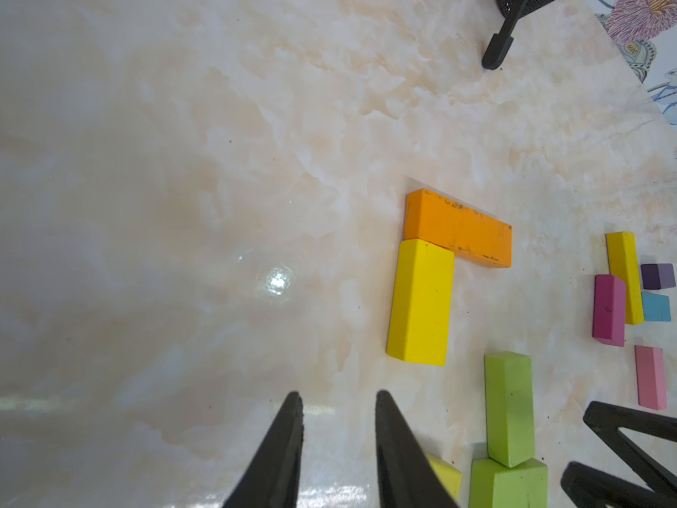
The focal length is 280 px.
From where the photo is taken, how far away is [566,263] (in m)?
0.260

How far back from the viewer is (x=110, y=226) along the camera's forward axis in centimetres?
10.2

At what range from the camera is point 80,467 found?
0.308ft

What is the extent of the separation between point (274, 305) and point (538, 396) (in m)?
0.222

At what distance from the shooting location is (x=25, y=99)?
9.3 cm

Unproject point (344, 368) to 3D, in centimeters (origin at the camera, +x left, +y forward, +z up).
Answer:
(-0.3, 14.2, -5.3)

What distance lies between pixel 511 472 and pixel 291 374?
15.2cm

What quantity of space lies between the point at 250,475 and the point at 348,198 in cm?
11.7

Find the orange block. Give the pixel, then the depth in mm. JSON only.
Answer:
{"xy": [457, 226], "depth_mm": 170}

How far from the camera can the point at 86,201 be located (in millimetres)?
99

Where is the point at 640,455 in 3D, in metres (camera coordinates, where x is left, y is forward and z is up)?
(-0.157, 0.148, -0.098)

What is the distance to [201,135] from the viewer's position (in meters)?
0.118

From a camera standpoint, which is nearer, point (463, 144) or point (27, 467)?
point (27, 467)

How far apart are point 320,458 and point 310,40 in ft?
0.634

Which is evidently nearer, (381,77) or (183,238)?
(183,238)

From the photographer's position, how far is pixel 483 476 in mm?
170

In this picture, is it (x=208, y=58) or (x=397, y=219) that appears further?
(x=397, y=219)

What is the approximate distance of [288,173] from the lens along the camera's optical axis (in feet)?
0.445
